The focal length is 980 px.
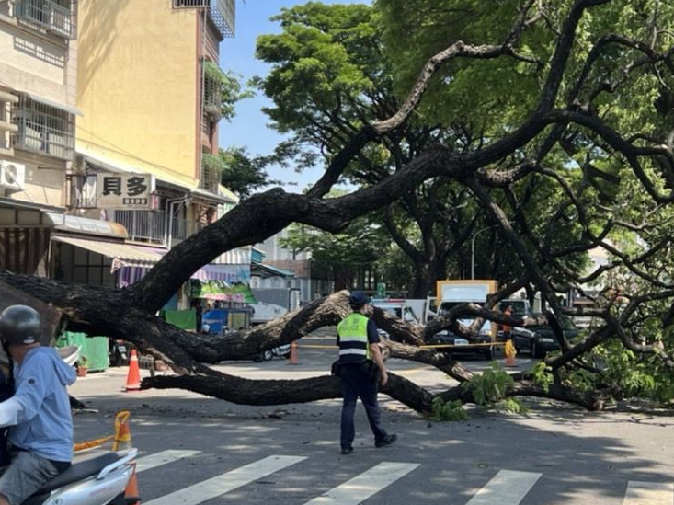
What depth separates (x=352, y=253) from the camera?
69.2m

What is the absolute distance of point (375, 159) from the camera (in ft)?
126

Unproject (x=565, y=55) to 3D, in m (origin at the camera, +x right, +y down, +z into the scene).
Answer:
(3.25, -2.79, 13.80)

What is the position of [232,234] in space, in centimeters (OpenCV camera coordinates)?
(-145, -25, 1390)

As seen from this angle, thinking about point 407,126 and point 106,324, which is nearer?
point 106,324

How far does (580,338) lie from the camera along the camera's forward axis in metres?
16.2

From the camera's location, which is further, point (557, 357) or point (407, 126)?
point (407, 126)

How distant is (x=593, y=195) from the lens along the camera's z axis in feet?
58.8

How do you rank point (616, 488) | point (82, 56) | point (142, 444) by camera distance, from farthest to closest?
point (82, 56) → point (142, 444) → point (616, 488)

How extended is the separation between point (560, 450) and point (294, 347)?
22.2 metres

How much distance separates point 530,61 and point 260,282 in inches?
1755

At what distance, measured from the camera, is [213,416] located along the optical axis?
47.1 feet

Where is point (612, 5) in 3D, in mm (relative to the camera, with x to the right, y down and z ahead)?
(4924, -4413, 17296)

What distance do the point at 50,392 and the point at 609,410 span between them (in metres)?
12.0

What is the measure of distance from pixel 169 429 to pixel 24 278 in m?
3.36

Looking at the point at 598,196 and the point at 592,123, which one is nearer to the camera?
the point at 592,123

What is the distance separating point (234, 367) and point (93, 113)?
15.4 metres

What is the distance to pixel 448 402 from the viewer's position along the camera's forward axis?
1413 centimetres

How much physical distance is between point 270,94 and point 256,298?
10.8 m

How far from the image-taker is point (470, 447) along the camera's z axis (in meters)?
11.4

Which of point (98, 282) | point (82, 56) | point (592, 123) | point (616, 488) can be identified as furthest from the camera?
point (82, 56)

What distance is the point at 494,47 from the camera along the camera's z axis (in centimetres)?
1471

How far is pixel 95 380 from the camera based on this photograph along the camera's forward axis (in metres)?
21.3
